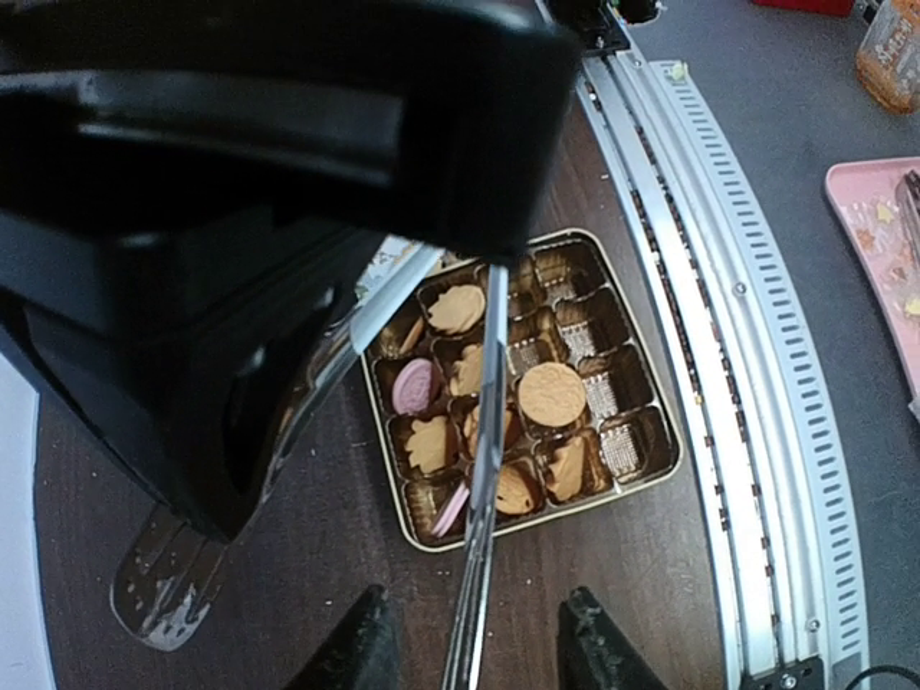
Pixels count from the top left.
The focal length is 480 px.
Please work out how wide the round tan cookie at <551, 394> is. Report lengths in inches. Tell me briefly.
Probably around 1.7 inches.

